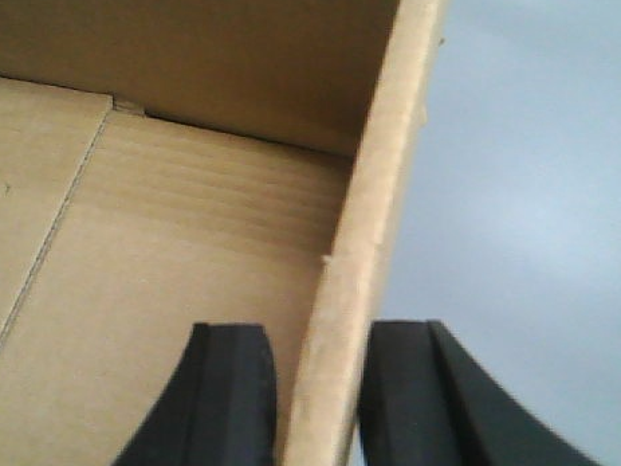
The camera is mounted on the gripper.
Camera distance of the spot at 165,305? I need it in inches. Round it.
12
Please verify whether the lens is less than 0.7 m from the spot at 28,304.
yep
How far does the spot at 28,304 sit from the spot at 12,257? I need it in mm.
25
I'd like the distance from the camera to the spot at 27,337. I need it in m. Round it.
0.29
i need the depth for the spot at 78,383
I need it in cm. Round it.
28
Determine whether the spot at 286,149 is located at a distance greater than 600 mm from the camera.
nope
